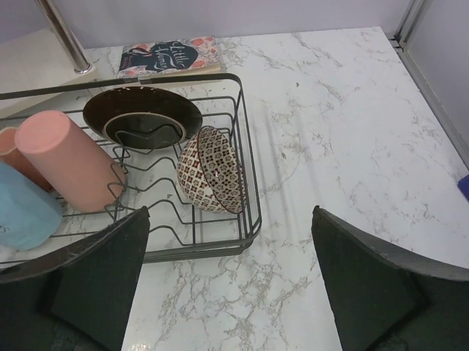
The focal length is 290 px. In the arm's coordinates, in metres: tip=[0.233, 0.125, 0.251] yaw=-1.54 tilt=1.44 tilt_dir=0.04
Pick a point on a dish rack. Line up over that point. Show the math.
Dish rack: at (74, 88)
Where the gripper would land: (244, 299)
Gap right in the picture ≈ -0.229 m
Gap up in the picture ≈ 0.264 m
Picture right, in the arm's axes = (cos(yaw), sin(yaw)) = (cos(-1.54), sin(-1.54)) = (0.031, -1.000)
Picture up, in the arm's axes = (-sin(yaw), cos(yaw)) = (1.000, 0.031)
Move = gap right × picture right + gap up × picture up = -0.229 × (0.031, -1.000) + 0.264 × (1.000, 0.031) = (0.257, 0.237) m
Goal = tip + move = (0.233, 0.125) + (0.257, 0.237) = (0.490, 0.362) m
Distance to move = √(0.257² + 0.237²) = 0.350 m
Lined up before the move (within 0.02 m)? 0.350 ≥ 0.02, so no
